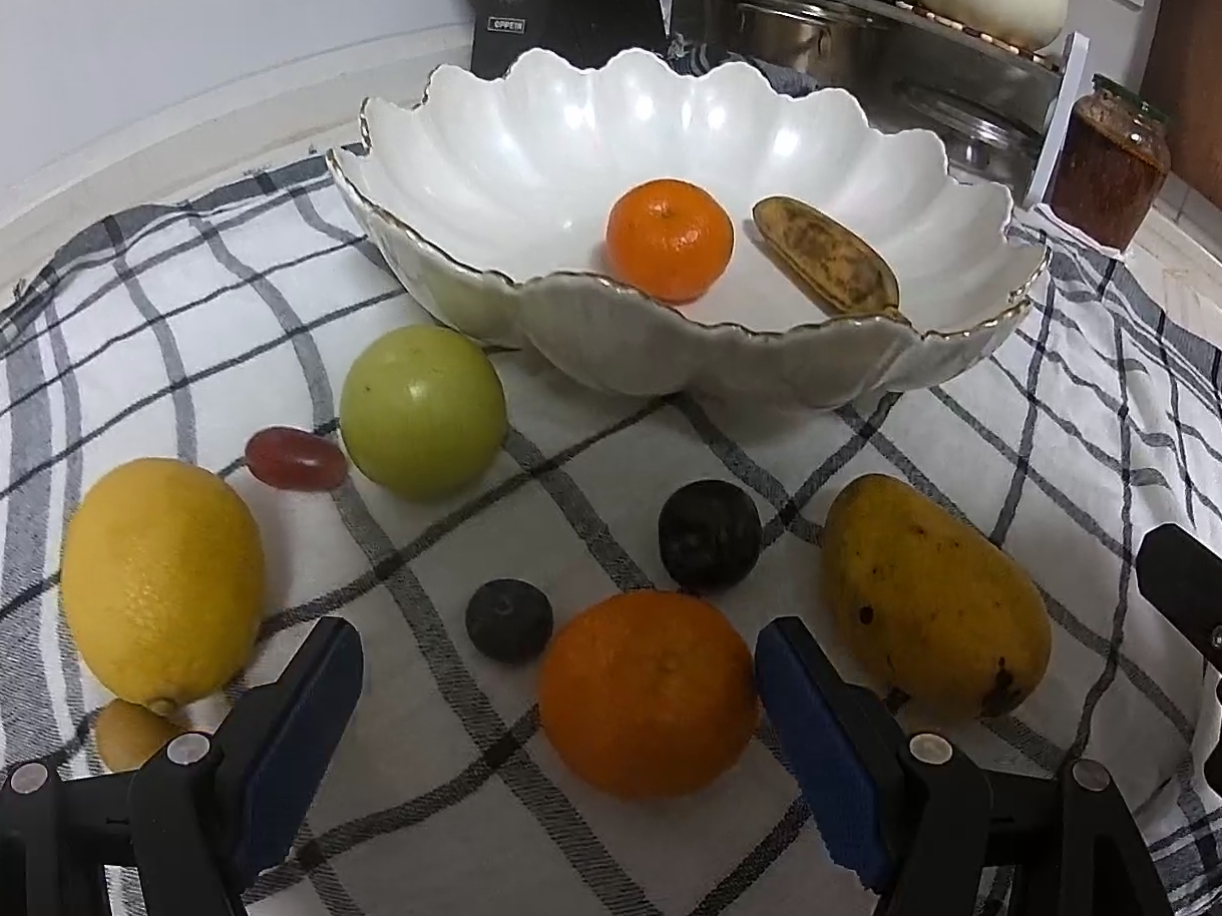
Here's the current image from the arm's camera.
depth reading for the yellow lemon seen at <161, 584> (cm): 11
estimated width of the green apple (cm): 5
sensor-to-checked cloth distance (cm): 11
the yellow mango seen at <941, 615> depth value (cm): 12
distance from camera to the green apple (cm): 16
